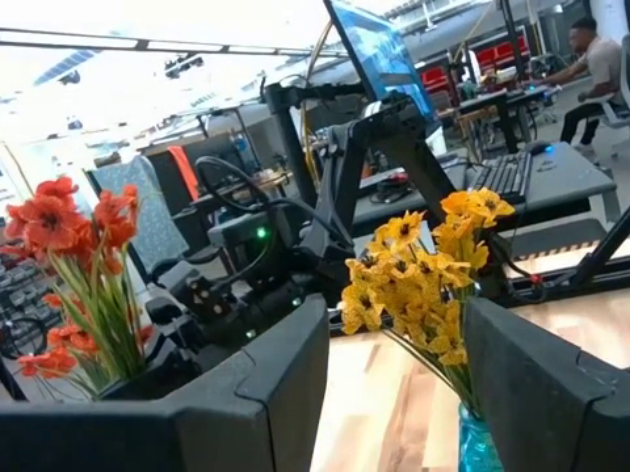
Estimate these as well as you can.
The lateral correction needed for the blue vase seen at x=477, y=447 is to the right.
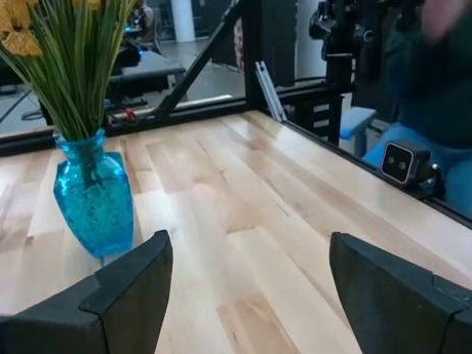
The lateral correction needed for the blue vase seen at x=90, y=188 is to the left.
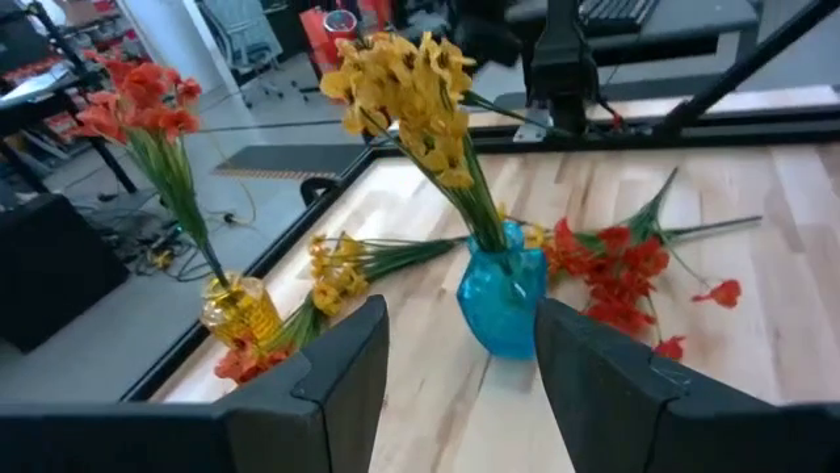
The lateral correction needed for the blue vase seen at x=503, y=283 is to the right.
